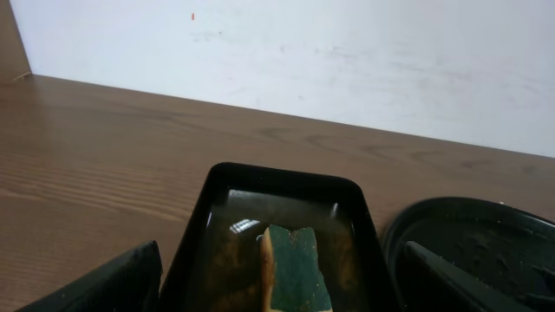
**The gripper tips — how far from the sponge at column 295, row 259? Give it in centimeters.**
16.9 cm

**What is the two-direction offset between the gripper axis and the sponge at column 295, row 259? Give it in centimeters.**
1.4 cm right; 12.3 cm down

